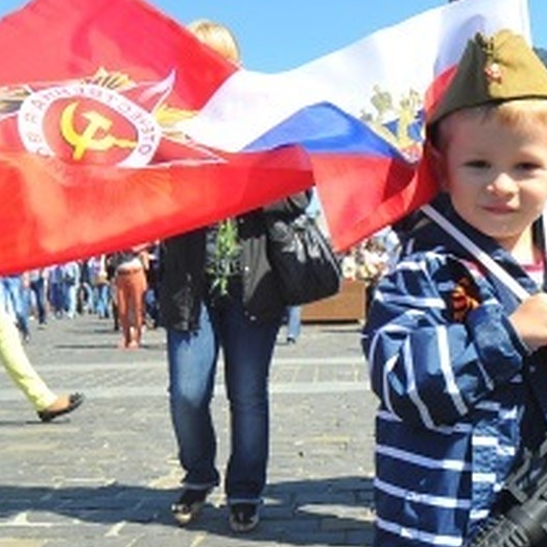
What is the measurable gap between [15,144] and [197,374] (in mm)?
2827

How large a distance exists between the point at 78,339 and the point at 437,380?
2092 centimetres

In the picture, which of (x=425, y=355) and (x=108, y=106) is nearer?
(x=425, y=355)

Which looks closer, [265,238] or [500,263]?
[500,263]

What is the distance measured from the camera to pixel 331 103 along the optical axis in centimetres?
254

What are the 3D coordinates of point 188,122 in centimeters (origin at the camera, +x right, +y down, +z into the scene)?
(-18, -32, 258)

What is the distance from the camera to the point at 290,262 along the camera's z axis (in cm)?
482

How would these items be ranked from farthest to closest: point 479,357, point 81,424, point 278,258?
1. point 81,424
2. point 278,258
3. point 479,357

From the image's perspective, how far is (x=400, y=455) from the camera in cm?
207

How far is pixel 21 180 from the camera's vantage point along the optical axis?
7.77 feet

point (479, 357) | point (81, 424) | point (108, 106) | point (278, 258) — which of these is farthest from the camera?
point (81, 424)

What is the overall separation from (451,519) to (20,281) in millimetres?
27345

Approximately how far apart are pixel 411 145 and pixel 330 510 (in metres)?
3.26

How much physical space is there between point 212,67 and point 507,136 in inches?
31.5

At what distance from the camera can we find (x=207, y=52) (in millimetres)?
2635

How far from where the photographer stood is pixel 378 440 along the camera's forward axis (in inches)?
84.6

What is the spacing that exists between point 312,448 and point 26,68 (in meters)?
4.88

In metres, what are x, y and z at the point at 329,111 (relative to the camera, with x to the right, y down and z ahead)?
(0.12, -0.34, 2.51)

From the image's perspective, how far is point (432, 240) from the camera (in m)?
2.18

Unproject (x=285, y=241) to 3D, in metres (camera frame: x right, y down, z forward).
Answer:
(0.05, -0.13, 4.82)

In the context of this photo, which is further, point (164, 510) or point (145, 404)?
point (145, 404)

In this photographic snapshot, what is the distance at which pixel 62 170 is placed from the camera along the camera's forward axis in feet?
7.98

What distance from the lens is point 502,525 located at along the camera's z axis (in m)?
1.92
